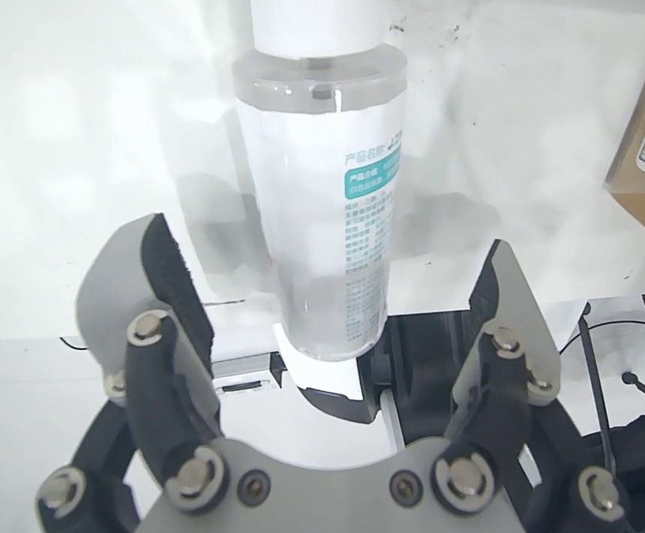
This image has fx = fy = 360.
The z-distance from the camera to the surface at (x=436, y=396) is 29 in.
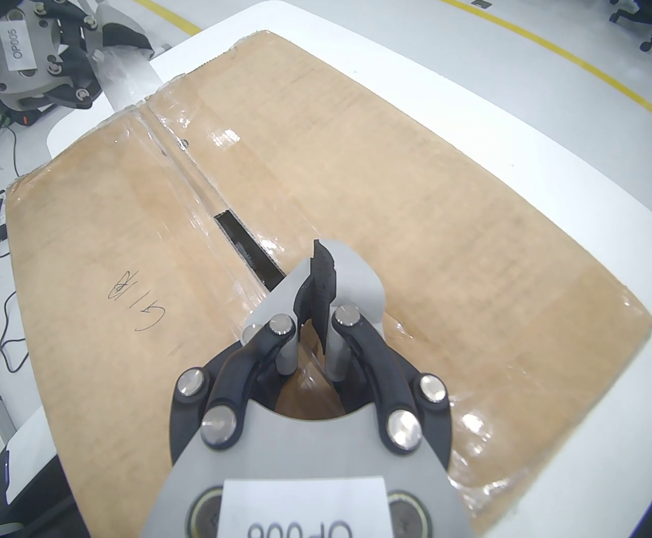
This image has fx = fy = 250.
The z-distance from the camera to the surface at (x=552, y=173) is 12 in.
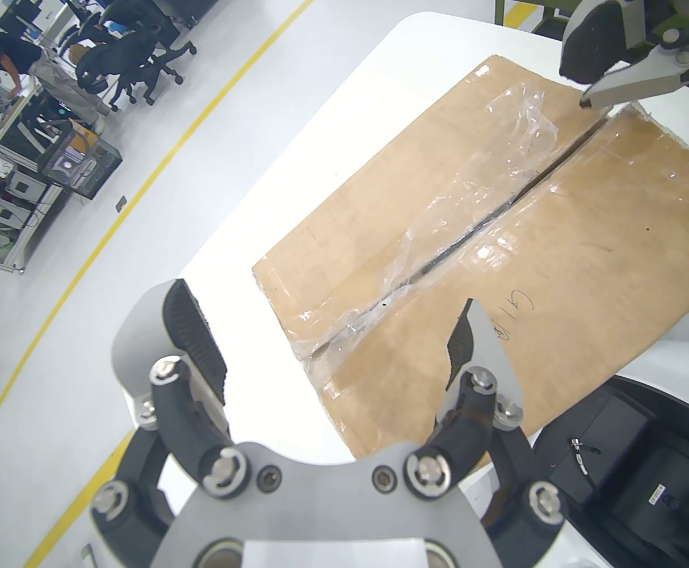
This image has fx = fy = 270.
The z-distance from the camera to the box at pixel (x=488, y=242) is 8 in.
